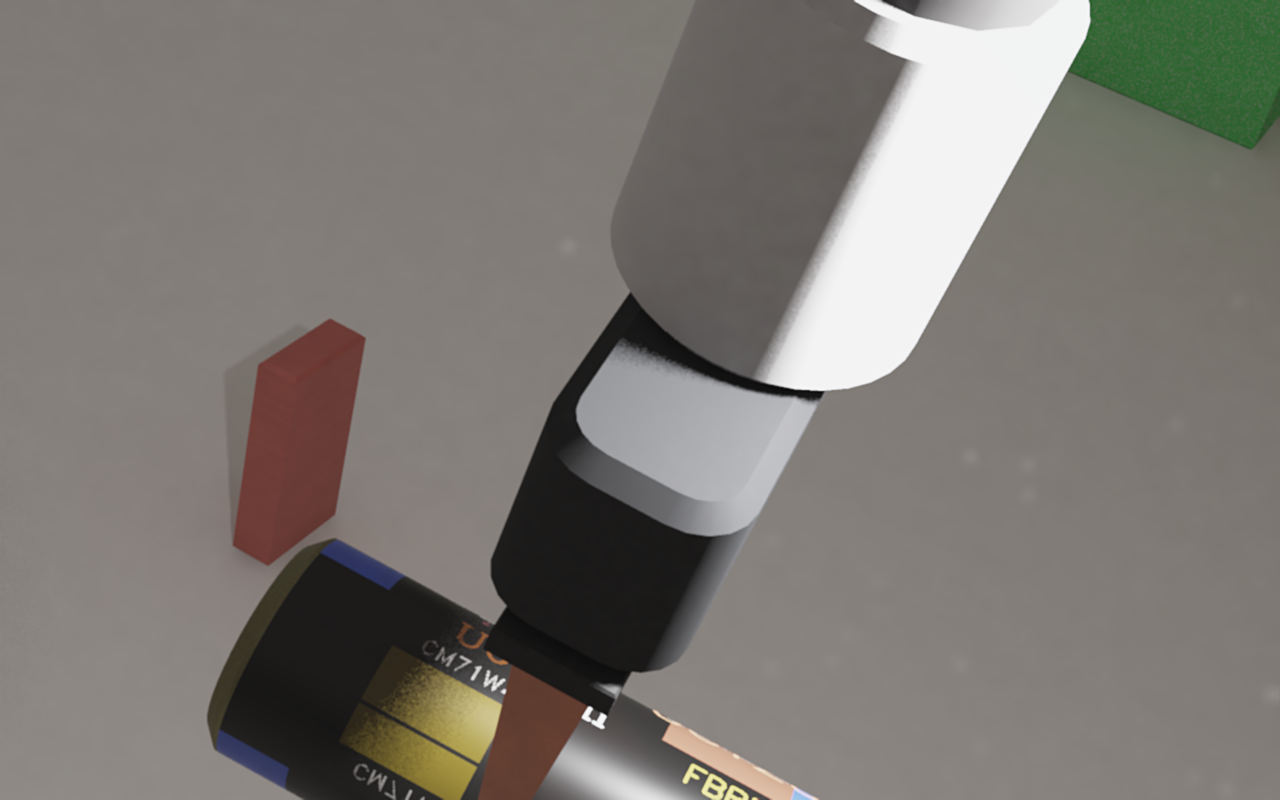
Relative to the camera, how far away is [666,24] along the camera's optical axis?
9.895 ft

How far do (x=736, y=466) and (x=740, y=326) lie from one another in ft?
0.07

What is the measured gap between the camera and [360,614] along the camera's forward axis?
0.45 meters

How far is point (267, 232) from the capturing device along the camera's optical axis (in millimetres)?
2354

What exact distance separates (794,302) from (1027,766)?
164.9cm

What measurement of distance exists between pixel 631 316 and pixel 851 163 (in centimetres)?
5.4

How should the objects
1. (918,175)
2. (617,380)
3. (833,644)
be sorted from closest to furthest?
(918,175) → (617,380) → (833,644)

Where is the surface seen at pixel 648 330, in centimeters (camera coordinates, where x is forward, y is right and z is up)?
(34.7, 0.1, 1.1)

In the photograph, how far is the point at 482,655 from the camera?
456mm

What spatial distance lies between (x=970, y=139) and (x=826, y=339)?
4.2 cm

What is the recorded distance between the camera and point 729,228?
32.6 centimetres

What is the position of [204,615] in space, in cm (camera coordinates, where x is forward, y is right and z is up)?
(184.0, -37.3, -18.5)

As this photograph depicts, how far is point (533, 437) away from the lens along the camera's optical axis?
2152 mm

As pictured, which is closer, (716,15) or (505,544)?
(716,15)

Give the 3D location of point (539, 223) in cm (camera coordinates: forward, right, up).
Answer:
(249.6, -11.7, 20.5)

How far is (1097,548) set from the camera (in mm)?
2208

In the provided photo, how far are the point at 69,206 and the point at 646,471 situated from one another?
6.857 ft

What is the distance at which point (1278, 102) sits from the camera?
311.5cm

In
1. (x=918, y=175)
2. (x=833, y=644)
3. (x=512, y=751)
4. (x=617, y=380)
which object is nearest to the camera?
(x=918, y=175)

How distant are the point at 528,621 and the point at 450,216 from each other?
7.022 feet

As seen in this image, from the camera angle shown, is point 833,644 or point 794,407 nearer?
point 794,407

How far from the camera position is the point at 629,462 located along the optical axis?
325mm
